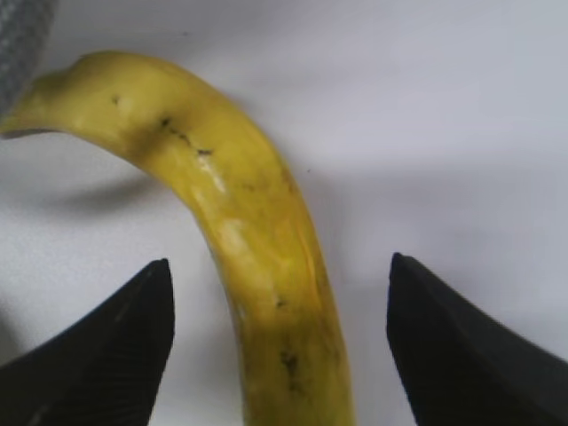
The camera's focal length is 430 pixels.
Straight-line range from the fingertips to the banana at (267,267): 0.9 centimeters.
